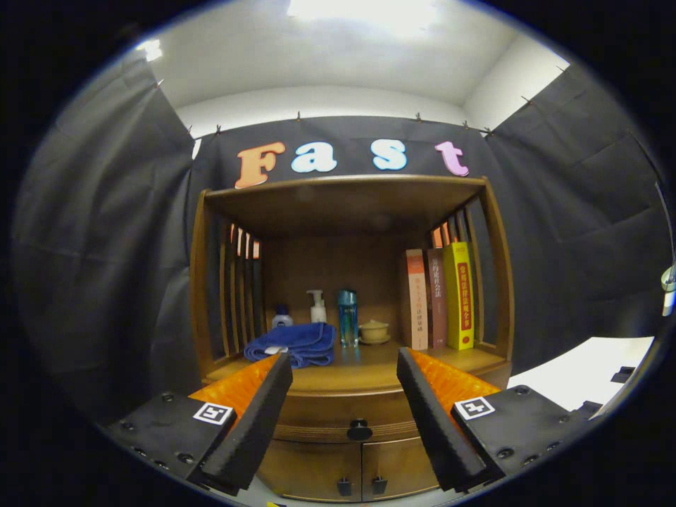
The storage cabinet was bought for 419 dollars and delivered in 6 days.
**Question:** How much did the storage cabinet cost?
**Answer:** 419 dollars

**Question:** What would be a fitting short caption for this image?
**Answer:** Gripper facing a cabinet of household items

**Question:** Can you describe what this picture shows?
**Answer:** A two-fingered gripper faces a brown cabinet holding bottles, a blue cloth, a small lidded pot and three upright books, with dark fabric hung around it.

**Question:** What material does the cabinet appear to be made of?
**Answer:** Brown wood

**Question:** Could you tell me how far apart the folded blue towel located at x=295, y=346 and the small white bottle located at x=282, y=318 really are?
**Answer:** 21.7 centimetres.

